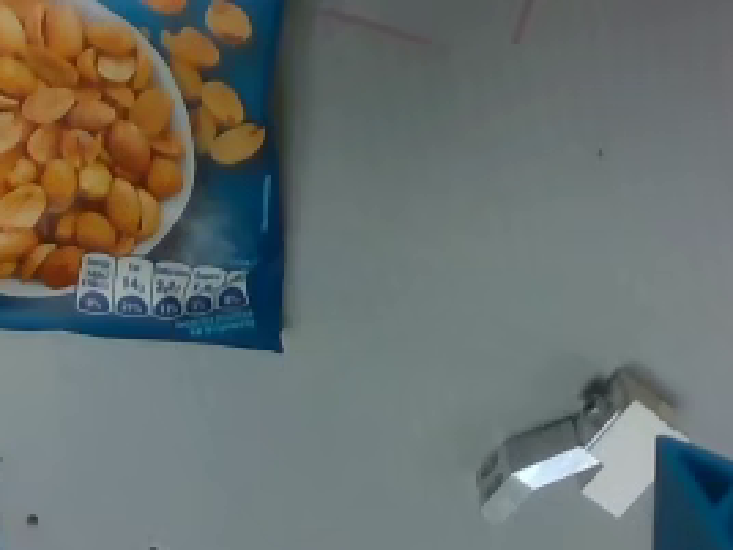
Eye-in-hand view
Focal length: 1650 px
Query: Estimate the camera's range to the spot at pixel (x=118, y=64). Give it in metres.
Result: 0.467 m
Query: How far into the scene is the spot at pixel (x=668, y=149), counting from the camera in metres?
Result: 0.524 m
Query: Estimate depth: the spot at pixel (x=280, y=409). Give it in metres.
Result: 0.561 m
